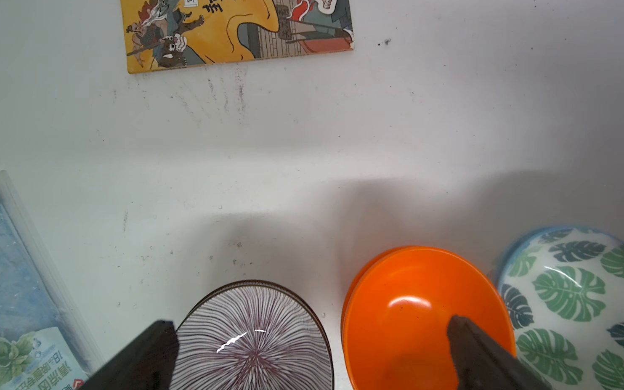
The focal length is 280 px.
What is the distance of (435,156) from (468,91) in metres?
0.075

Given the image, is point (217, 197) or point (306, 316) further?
point (217, 197)

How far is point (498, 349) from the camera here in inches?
3.13

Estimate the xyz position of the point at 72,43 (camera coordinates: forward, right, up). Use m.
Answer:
(0.278, -0.243, 0.144)

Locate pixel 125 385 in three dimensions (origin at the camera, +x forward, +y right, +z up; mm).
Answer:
(75, -47, -44)

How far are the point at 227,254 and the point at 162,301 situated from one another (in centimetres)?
6.8

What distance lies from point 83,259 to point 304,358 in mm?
214

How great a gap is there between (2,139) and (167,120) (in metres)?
0.156

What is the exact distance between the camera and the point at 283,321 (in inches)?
9.16

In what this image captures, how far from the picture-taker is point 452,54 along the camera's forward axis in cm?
28.9

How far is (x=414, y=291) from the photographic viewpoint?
0.789ft

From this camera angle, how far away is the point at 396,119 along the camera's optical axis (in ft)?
0.922

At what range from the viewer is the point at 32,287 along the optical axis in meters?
0.259

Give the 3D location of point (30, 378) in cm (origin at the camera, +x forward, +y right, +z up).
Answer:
(25.1, -23.7, -14.4)

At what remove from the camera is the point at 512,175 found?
28.0 cm

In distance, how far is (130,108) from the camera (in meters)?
0.275

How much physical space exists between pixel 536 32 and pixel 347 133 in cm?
23.5

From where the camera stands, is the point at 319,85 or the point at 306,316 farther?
the point at 319,85

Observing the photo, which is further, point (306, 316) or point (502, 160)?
point (502, 160)

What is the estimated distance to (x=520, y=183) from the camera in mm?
280
